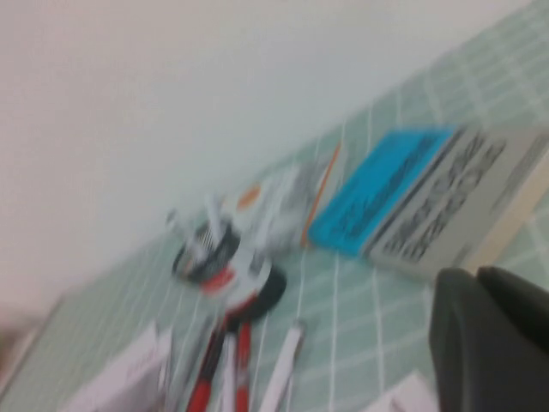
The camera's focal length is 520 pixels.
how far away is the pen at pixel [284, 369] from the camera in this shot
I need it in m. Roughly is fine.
0.47 m
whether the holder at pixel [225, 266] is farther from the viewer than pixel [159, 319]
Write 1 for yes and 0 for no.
0
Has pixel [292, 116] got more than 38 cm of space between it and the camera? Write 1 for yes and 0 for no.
1
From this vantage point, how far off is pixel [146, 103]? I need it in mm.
829 mm
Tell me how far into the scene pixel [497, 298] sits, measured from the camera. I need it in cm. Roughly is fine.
10 cm
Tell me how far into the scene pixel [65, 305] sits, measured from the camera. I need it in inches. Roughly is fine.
47 in
